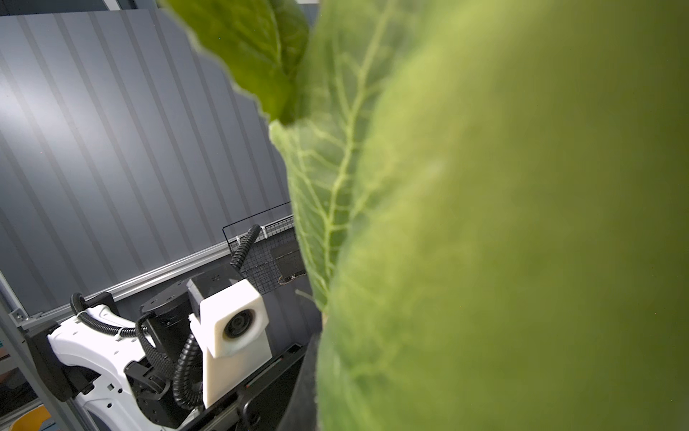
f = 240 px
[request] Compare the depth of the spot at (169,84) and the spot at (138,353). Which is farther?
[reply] The spot at (169,84).
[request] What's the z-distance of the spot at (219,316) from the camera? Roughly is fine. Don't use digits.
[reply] Thirteen centimetres.
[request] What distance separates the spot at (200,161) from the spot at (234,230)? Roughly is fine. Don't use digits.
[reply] Nineteen centimetres.
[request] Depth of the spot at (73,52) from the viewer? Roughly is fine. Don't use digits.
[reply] Fifty-two centimetres.
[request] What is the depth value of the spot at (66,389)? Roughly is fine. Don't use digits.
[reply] Thirty-four centimetres.
